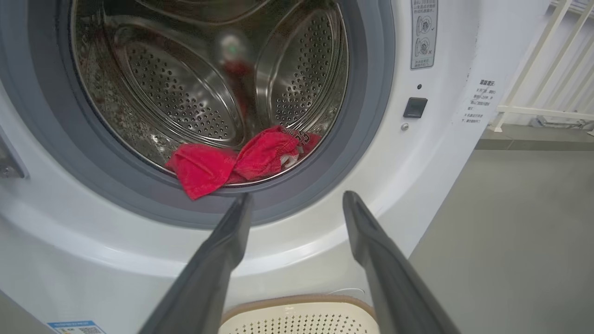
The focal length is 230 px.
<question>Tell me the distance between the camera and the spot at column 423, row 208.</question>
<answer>0.310 meters</answer>
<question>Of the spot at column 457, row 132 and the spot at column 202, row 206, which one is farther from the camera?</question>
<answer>The spot at column 202, row 206</answer>
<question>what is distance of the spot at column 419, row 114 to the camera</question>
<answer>0.243 meters</answer>
